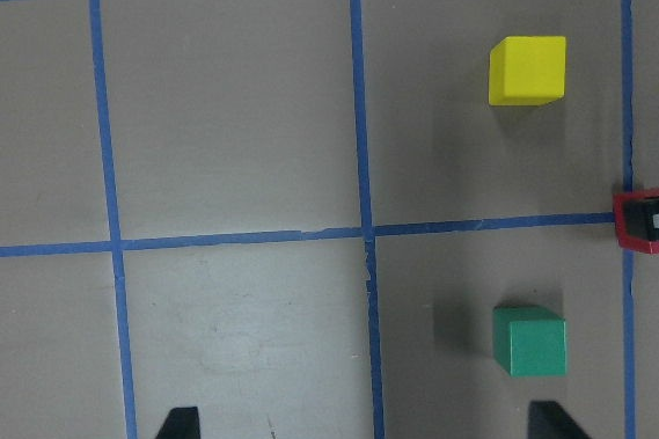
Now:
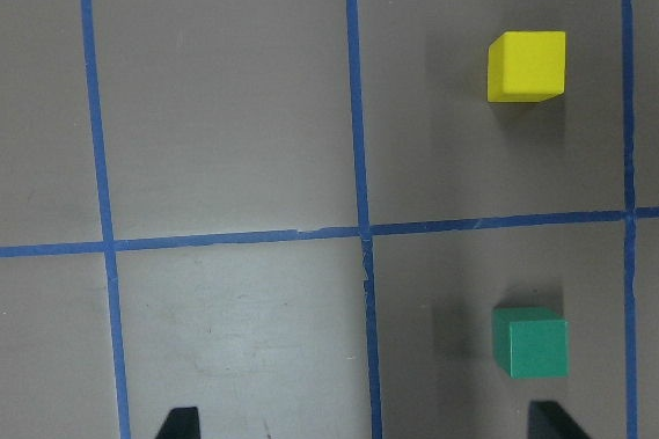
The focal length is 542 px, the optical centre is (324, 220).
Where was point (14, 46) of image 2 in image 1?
[23, 49]
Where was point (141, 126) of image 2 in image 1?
[148, 128]
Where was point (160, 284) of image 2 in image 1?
[166, 283]
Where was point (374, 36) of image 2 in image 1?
[378, 40]
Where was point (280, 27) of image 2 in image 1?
[286, 31]
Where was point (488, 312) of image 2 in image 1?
[488, 311]
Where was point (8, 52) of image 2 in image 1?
[18, 55]
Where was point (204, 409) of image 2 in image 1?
[208, 407]
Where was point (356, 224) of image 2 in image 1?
[359, 224]
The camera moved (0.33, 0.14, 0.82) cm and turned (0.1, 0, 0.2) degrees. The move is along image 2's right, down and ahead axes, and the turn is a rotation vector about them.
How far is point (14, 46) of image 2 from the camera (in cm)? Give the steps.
Match in image 1: (23, 49)
Lens distortion: small
With the camera's turn undone = (23, 49) rotated by (-0.1, 0, -0.2) degrees = (23, 51)
Disparity in x = 23 − 14 = 9 px, too small to triangulate
Depth ≈ 48.1 cm
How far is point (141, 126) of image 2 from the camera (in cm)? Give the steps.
Match in image 1: (148, 128)
Lens distortion: small
With the camera's turn undone = (148, 128) rotated by (-0.1, 0, -0.2) degrees = (148, 130)
Disparity in x = 148 − 141 = 7 px, too small to triangulate
Depth ≈ 48.9 cm
